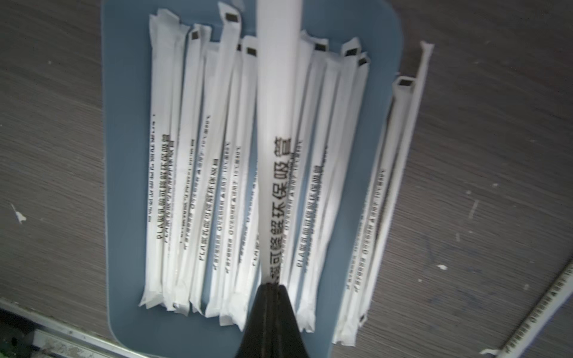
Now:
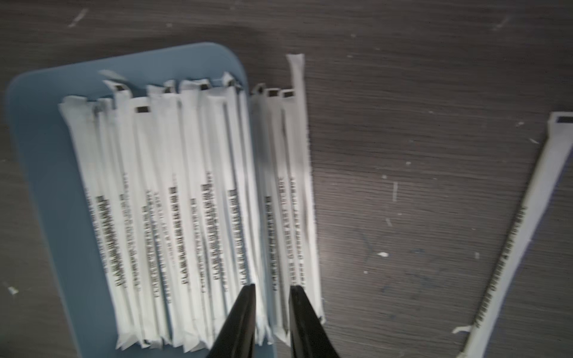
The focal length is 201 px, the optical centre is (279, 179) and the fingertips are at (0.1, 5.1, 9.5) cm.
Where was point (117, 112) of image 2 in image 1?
[219, 45]
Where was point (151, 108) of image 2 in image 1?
[258, 53]
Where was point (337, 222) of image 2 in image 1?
[409, 225]
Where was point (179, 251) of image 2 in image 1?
[244, 216]
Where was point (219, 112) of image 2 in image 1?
[332, 79]
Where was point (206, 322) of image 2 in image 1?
[247, 298]
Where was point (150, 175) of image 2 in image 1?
[235, 126]
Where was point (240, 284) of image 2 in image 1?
[295, 266]
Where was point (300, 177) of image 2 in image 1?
[390, 171]
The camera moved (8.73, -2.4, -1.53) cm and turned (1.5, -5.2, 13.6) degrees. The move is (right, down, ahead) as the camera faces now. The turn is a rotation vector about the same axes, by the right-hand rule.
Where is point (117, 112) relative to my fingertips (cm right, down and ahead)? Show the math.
Match in image 1: (219, 45)
Lens distortion: small
Corrected for the turn = (219, 45) rotated by (-1.5, 5.2, -13.6) degrees = (211, 71)
Shift in x = 211 - 117 = 94 px
Pixels from centre = 211 - 279 = -68 px
Depth = (focal length * move right - pixels from centre * move ahead) / shift = (201 * 8.73 - (-68) * (-1.53)) / 94 = (1754.73 - 104.04) / 94 = 1650.69 / 94 = 17.6 cm
Right of the camera ~ -14.2 cm
Down from the camera ~ -5.6 cm
From the fingertips = (right, down, depth) - fingertips = (-14.2, -5.6, 17.6) - (0.1, 5.1, 9.5) = (-14.3, -10.7, 8.1) cm
Would the fingertips close on that exact spot? no
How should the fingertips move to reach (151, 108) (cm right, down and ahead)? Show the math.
Match in image 1: (258, 53)
Lens distortion: small
Corrected for the turn = (258, 53) rotated by (-1.5, 5.2, -13.6) degrees = (249, 68)
Shift in x = 249 - 151 = 98 px
Pixels from centre = 249 - 279 = -30 px
Depth = (focal length * move right - pixels from centre * move ahead) / shift = (201 * 8.73 - (-30) * (-1.53)) / 98 = (1754.73 - 45.9) / 98 = 1708.83 / 98 = 17.4 cm
Right of the camera ~ -11.1 cm
Down from the camera ~ -5.7 cm
From the fingertips = (right, down, depth) - fingertips = (-11.1, -5.7, 17.4) - (0.1, 5.1, 9.5) = (-11.2, -10.8, 7.9) cm
Would the fingertips close on that exact spot? no
